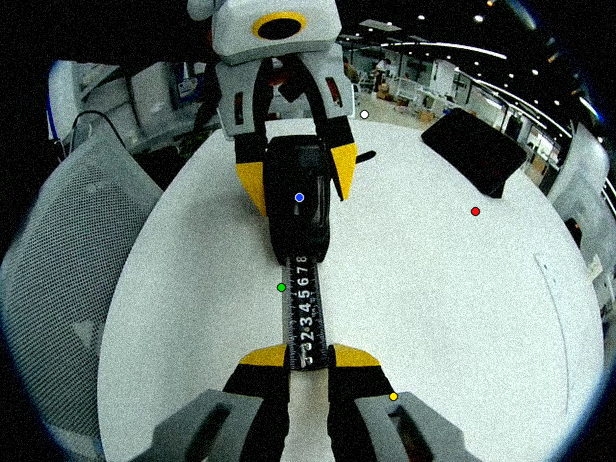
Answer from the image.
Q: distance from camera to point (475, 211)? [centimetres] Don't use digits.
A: twenty-two centimetres
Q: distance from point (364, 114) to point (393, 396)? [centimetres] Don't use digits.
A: three hundred thirty-nine centimetres
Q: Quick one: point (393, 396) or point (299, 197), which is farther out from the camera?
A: point (299, 197)
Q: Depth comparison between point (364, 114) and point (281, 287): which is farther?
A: point (364, 114)
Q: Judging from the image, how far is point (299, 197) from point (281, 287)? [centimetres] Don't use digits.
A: seven centimetres
